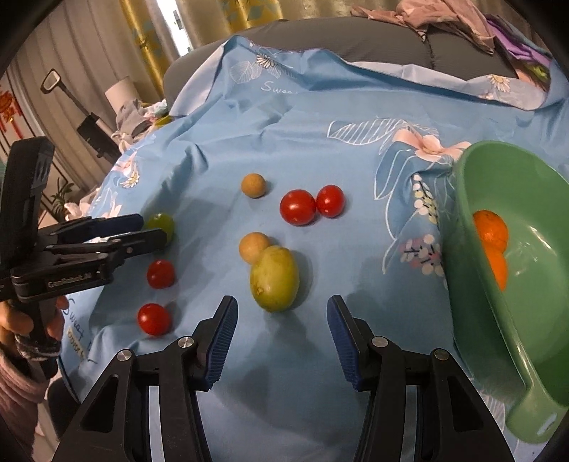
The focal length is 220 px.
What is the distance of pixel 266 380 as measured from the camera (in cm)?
12.1

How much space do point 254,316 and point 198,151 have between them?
24.7 cm

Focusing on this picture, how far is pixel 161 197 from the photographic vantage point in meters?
0.233

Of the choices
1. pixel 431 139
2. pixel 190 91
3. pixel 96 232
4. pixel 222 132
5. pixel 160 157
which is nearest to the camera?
pixel 96 232

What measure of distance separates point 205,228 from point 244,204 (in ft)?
0.160

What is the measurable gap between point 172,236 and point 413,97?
482 mm

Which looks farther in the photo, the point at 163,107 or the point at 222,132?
the point at 163,107

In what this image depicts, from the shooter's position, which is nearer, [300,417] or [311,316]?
[300,417]

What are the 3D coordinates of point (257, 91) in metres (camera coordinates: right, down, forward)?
(-0.061, -0.357, 0.423)

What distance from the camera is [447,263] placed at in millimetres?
103

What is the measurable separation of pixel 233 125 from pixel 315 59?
10.34 inches

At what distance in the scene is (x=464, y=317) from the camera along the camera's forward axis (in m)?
0.079

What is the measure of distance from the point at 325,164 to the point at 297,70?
32.0cm

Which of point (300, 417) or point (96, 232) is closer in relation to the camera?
point (300, 417)

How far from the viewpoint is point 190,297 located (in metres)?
0.174

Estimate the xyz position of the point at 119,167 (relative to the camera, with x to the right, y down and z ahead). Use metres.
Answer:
(-0.382, -0.177, 0.383)

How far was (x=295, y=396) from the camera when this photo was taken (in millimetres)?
110

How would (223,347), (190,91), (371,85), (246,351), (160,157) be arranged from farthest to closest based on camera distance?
1. (190,91)
2. (371,85)
3. (160,157)
4. (246,351)
5. (223,347)

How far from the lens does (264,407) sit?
108 mm

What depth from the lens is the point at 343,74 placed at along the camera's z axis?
0.362 meters

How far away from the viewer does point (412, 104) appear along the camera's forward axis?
28.2 centimetres

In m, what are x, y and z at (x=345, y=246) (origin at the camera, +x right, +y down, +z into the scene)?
(0.049, 0.002, 0.169)

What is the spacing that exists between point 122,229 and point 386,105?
0.431 meters
